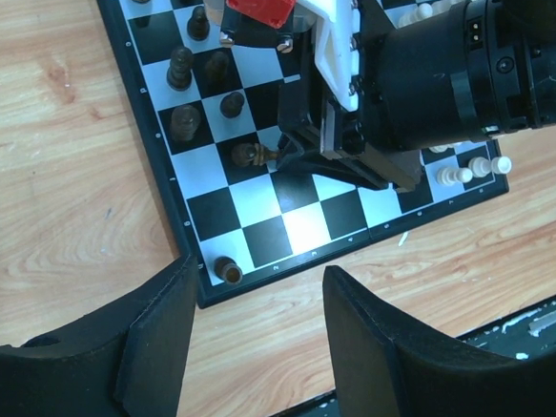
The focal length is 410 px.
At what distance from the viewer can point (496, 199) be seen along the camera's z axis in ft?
1.254

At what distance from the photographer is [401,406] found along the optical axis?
0.064 meters

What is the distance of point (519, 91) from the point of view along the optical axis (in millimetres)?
157

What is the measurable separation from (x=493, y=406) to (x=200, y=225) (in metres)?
0.256

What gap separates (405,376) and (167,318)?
6.1 cm

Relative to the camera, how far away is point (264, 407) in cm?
32.1

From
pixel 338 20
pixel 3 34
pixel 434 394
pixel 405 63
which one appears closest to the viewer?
pixel 434 394

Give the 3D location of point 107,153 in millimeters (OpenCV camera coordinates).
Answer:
(-121, -39, 286)

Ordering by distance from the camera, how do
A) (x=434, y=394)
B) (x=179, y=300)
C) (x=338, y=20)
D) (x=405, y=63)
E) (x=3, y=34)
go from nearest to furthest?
(x=434, y=394), (x=179, y=300), (x=338, y=20), (x=405, y=63), (x=3, y=34)

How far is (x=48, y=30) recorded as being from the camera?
0.898ft

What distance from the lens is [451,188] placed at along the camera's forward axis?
34.9 cm

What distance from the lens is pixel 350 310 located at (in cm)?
10.0

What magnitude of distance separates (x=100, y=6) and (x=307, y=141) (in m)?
0.185

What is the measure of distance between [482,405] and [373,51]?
167 millimetres

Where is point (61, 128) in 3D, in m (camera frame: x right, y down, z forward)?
(-0.149, -0.055, 0.277)

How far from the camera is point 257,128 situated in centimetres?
30.1

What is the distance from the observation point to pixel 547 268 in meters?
0.400

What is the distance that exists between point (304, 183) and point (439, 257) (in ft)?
0.479

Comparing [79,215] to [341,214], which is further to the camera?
[341,214]

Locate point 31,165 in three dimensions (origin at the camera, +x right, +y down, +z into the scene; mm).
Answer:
(-167, -29, 271)

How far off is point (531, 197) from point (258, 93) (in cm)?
27.8

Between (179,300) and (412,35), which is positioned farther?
(412,35)

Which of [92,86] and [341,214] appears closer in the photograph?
[92,86]
